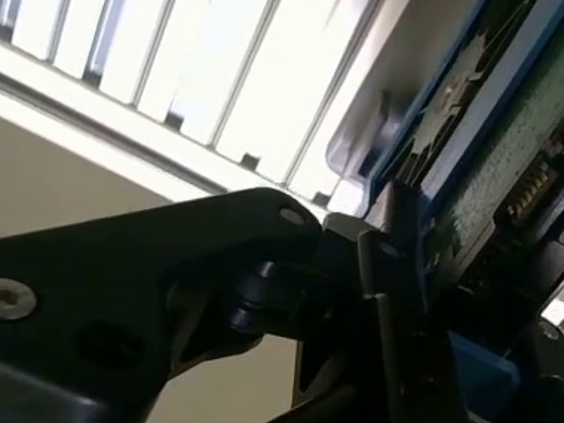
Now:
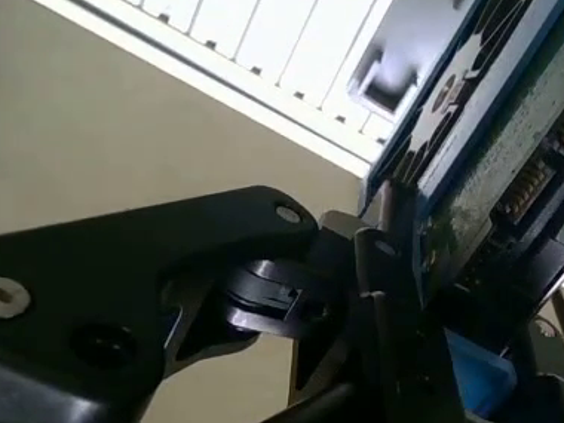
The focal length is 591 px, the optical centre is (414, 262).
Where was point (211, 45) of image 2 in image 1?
[95, 82]
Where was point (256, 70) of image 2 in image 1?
[174, 124]
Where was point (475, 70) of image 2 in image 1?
moved
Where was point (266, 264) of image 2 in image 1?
moved
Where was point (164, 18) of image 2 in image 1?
[8, 37]
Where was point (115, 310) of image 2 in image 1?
on the gripper
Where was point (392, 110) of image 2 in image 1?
hidden
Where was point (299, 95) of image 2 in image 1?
[248, 164]
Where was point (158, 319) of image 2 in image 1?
on the gripper
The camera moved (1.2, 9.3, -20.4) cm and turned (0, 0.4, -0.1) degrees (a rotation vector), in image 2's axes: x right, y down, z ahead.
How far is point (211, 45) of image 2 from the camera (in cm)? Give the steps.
Match in image 1: (95, 82)
Lens distortion: small
Corrected for the turn = (95, 82) rotated by (0, -0.4, 0.1) degrees = (90, 81)
Disparity in x = 90 - 211 = -121 px
Pixels from centre = 90 - 414 = -324 px
Depth = (focal length · move right - pixels from centre · move ahead) / disparity = (591 · 1.2 - (-324) · (-20.4)) / (-121) = (709.2 - 6609.6) / (-121) = -5900.4 / (-121) = 48.8 cm
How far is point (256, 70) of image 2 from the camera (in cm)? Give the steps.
Match in image 1: (174, 124)
Lens distortion: small
Corrected for the turn = (174, 124) rotated by (0, -0.4, 0.1) degrees = (169, 123)
Disparity in x = 169 - 256 = -87 px
Pixels from centre = 169 - 414 = -245 px
Depth = (focal length · move right - pixels from centre · move ahead) / disparity = (591 · 1.2 - (-245) · (-20.4)) / (-87) = (709.2 - 4998) / (-87) = -4288.8 / (-87) = 49.3 cm
